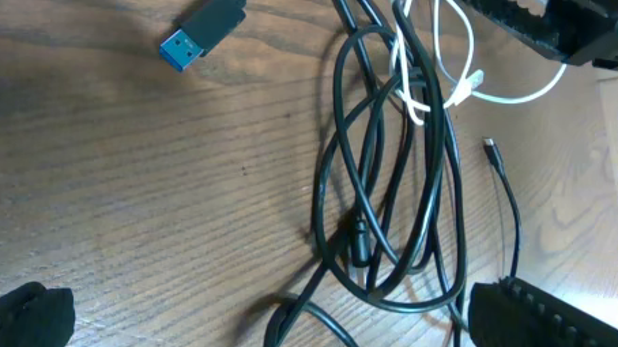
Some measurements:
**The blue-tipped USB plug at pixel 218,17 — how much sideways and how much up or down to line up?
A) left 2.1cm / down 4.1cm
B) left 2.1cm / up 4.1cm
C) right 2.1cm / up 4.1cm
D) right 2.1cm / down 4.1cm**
B) left 2.1cm / up 4.1cm

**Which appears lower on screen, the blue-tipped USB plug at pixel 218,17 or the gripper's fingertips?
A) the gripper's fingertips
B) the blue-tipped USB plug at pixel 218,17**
A) the gripper's fingertips

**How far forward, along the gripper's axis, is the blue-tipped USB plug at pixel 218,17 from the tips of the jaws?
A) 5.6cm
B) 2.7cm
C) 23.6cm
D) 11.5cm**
D) 11.5cm

